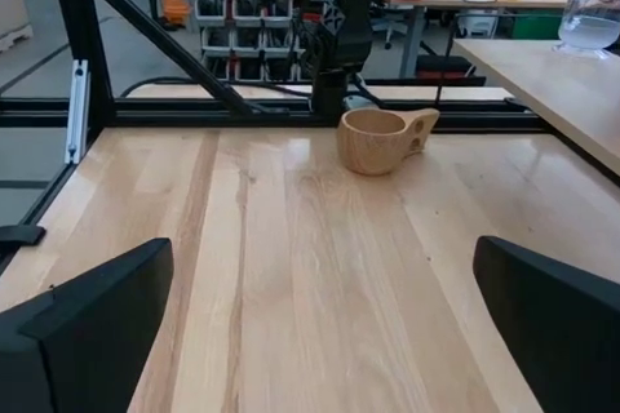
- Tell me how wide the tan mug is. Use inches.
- around 3.4 inches
